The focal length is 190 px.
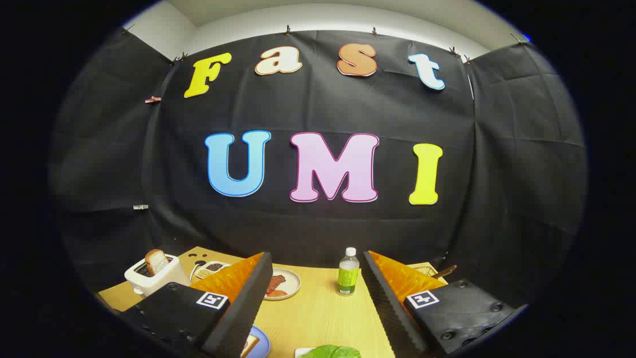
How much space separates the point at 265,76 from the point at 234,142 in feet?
1.314

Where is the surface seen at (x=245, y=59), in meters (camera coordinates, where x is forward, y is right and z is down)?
(0.751, -0.396, -0.738)

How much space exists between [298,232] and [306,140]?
44.1 cm

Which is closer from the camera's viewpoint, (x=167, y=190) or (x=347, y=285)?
(x=347, y=285)

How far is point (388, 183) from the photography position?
2.447 ft

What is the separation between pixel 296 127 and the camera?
2.458 ft

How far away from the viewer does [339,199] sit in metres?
0.752

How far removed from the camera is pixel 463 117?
739 millimetres

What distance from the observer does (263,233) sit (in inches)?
30.59

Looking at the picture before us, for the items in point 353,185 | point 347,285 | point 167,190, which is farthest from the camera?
point 167,190

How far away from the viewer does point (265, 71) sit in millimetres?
756

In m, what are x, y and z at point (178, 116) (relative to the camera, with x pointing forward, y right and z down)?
(0.784, -0.797, -0.411)

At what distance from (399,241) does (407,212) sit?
161 mm

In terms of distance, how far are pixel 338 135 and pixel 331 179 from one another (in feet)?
0.684

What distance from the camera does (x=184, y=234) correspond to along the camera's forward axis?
834mm

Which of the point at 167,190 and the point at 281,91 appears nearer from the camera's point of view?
the point at 281,91

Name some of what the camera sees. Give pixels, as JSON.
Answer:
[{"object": "small white tray", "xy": [299, 354]}, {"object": "pale wooden worktop", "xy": [316, 320]}]

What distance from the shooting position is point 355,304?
446 millimetres
